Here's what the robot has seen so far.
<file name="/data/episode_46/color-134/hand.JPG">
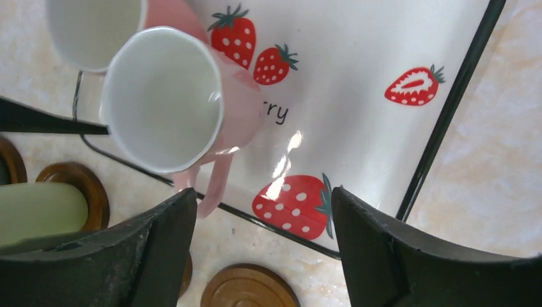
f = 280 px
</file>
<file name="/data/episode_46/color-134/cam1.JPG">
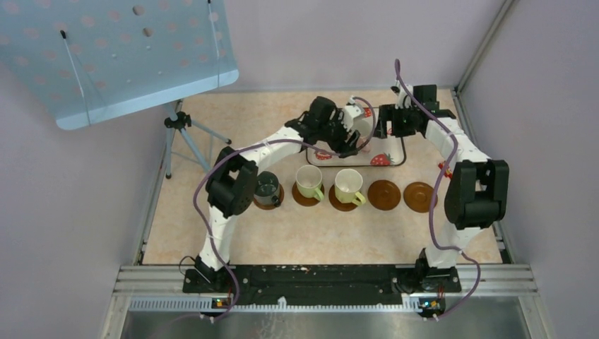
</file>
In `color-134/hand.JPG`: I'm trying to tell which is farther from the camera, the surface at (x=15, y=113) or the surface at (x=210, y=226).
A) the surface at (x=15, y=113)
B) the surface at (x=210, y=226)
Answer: B)
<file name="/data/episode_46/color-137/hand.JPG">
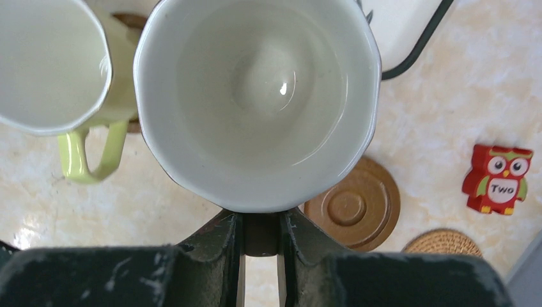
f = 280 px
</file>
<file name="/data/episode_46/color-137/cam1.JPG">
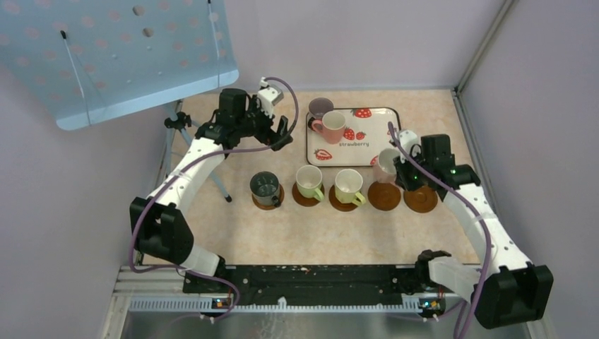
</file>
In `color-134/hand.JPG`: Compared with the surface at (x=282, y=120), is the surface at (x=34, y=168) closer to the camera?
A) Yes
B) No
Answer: B)
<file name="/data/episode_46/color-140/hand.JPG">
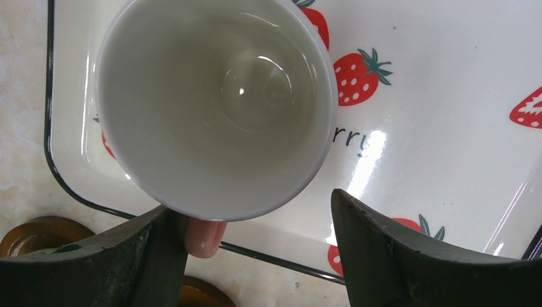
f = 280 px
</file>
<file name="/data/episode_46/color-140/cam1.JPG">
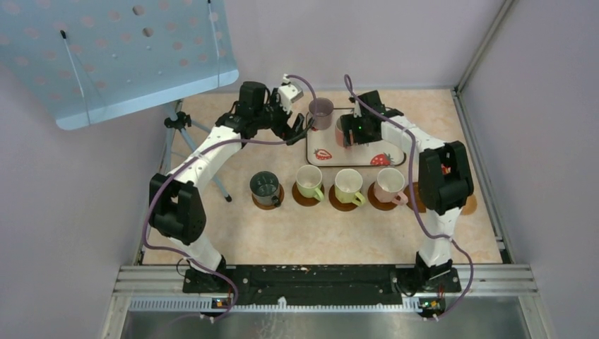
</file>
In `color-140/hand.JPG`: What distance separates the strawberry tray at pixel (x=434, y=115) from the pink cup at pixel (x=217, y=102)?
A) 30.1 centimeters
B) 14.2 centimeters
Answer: B)
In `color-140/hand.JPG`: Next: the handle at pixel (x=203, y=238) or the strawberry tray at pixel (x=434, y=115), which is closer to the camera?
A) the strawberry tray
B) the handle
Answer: B)
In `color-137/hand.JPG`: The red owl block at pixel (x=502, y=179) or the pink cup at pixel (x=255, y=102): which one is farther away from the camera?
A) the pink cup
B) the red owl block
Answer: B)
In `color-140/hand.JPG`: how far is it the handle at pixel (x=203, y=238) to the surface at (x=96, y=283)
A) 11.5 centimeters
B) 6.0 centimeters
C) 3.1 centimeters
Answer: B)
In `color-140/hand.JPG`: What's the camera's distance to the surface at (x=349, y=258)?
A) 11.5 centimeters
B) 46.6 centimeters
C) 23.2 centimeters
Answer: A)
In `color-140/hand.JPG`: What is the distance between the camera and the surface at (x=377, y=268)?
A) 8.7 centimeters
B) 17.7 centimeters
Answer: A)
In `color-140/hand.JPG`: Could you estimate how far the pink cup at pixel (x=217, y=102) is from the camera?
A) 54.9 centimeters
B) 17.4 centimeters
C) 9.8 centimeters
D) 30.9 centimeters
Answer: B)
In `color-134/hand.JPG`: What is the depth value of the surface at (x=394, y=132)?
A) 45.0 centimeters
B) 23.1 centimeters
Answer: B)
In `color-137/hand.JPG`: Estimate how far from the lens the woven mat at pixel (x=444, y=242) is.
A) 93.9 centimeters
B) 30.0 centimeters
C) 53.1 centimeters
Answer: B)
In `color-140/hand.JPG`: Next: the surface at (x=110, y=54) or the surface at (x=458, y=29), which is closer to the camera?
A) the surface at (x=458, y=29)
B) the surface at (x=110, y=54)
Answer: B)
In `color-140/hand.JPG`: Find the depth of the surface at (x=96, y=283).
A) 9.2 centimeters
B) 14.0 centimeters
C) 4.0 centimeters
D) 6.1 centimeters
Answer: D)
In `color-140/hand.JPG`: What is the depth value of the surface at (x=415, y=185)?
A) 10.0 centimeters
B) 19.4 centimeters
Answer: B)
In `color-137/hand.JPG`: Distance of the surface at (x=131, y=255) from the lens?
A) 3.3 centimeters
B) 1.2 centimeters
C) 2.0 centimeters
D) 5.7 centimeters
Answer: A)
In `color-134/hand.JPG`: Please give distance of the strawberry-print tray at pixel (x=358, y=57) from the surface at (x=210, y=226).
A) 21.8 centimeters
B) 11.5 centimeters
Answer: A)
